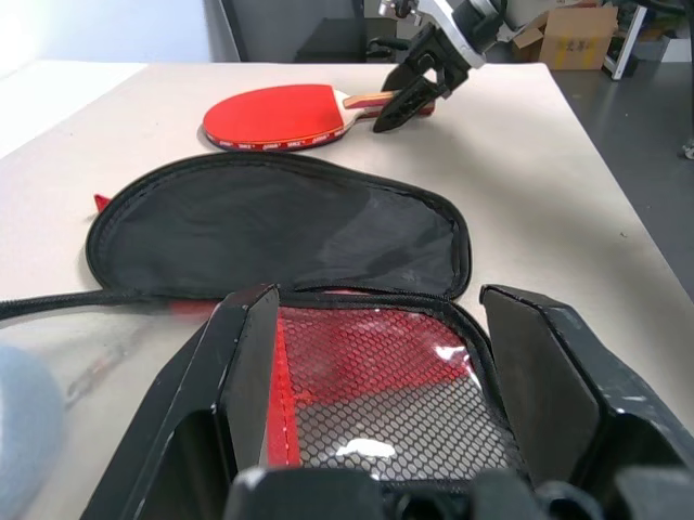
**Compare the depth of the surface at 93,330 and the surface at 297,238. Which is farther?**
the surface at 297,238

**Compare the depth of the surface at 209,221 and the surface at 66,425. Which is farther?**
the surface at 209,221

**Compare the depth of the surface at 152,328 and the surface at 570,330. Which is farther?**
the surface at 152,328

**Taking 20 centimetres as the threshold, is the surface at 290,127 beyond it from the camera?**
yes

